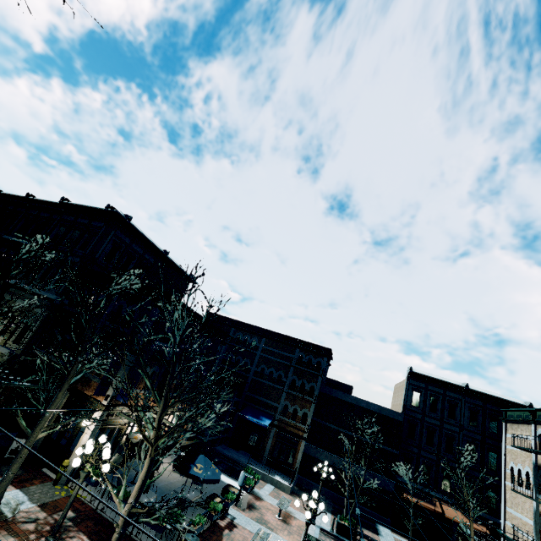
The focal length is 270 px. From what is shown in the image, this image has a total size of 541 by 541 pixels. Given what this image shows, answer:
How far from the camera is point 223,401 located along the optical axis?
24.5m

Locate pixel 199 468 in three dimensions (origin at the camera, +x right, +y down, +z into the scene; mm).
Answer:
(-3604, 10122, 13812)

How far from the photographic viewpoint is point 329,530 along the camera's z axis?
18047 millimetres

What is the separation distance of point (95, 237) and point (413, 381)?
105ft

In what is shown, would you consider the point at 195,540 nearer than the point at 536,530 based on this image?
Yes

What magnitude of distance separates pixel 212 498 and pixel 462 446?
78.3 ft

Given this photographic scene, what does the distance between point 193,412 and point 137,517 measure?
6.28 m

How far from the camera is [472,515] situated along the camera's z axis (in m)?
17.5

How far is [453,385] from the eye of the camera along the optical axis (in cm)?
2691

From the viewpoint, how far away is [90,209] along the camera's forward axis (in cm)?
1989

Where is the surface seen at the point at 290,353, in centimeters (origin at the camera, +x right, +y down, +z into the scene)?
(214, 896, 2911)

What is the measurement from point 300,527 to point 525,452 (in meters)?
17.0

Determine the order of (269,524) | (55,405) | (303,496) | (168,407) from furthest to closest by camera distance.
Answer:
1. (269,524)
2. (303,496)
3. (55,405)
4. (168,407)

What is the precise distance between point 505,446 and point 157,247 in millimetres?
32882

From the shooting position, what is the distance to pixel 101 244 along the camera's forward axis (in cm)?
1894

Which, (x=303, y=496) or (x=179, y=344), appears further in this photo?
(x=303, y=496)

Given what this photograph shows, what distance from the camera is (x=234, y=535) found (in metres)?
13.5

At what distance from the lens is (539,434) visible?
734 inches

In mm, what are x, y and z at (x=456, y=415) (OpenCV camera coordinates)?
(18038, 14093, 26297)

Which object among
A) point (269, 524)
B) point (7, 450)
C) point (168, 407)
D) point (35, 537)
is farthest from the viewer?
point (269, 524)

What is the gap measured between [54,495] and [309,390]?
20.7 metres

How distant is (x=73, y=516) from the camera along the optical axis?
1075 centimetres

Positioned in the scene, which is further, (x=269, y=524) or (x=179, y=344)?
(x=269, y=524)
